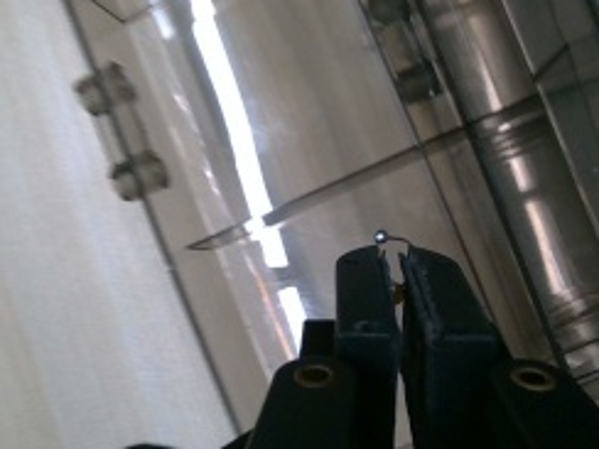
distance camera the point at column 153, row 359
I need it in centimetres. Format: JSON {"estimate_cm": 18.4}
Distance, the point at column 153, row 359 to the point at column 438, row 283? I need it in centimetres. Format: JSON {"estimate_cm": 12.9}
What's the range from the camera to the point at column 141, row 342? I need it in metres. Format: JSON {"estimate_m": 0.185}
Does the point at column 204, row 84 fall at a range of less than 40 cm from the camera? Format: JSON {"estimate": true}
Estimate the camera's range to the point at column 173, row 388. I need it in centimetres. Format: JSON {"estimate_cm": 18.3}
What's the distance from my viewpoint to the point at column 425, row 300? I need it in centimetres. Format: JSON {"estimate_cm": 7.9}
